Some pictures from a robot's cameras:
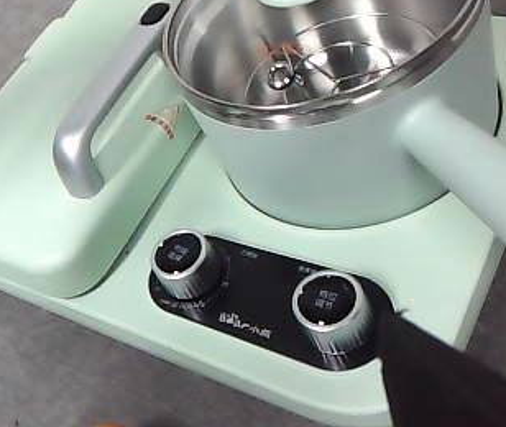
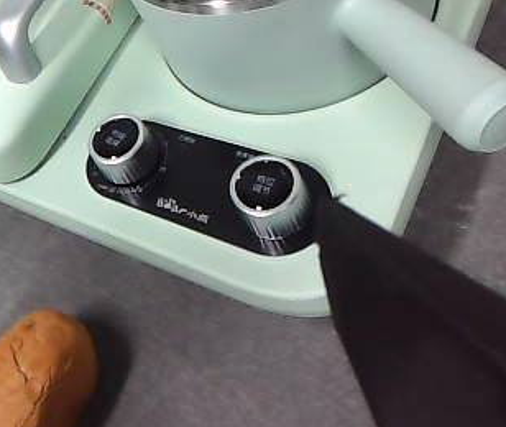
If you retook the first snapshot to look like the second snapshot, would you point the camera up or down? down
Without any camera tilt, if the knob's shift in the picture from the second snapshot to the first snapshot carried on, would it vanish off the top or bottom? bottom
